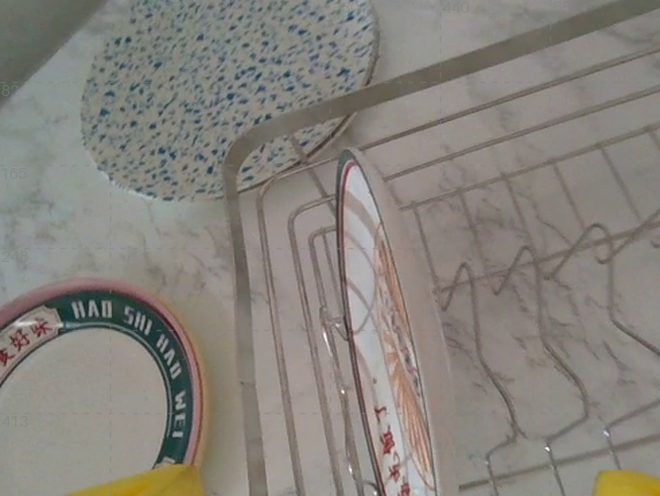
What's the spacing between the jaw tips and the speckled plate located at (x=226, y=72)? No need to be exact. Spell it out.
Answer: Forty-two centimetres
